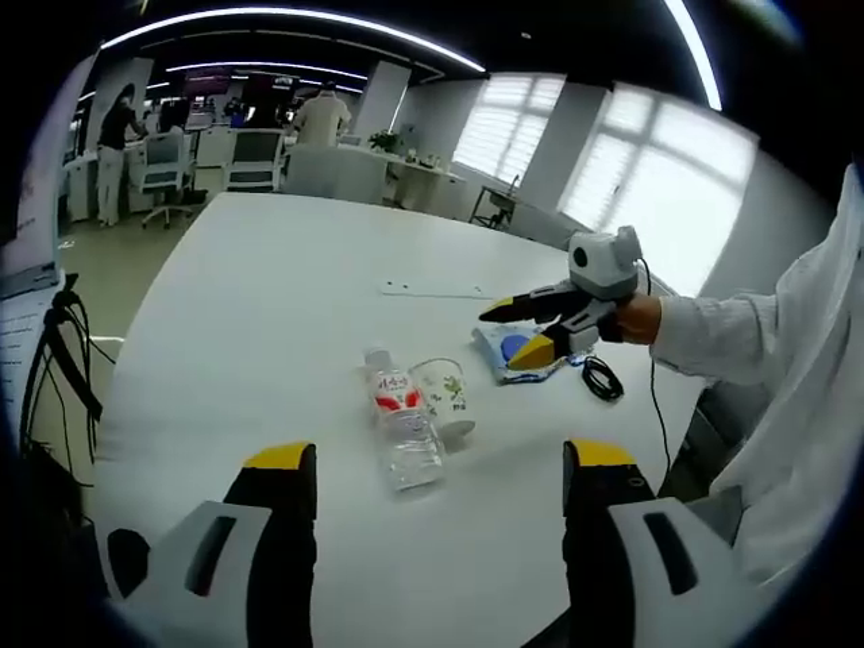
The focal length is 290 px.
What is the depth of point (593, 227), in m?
2.42
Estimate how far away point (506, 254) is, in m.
1.05
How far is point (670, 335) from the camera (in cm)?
24.9
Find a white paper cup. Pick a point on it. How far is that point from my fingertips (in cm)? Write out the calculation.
Where the fingertips would meet: at (434, 430), depth ≈ 12.4 cm
White paper cup: at (439, 378), depth ≈ 31.6 cm
Ahead = object depth - fingertip depth = 31.6 - 12.4 = 19.2 cm
Right of the fingertips ≈ 0.2 cm
Down from the fingertips ≈ 1.5 cm
Distance = √(ahead² + right² + down²) = √(19.2² + 0.2² + 1.5²) = 19.3 cm
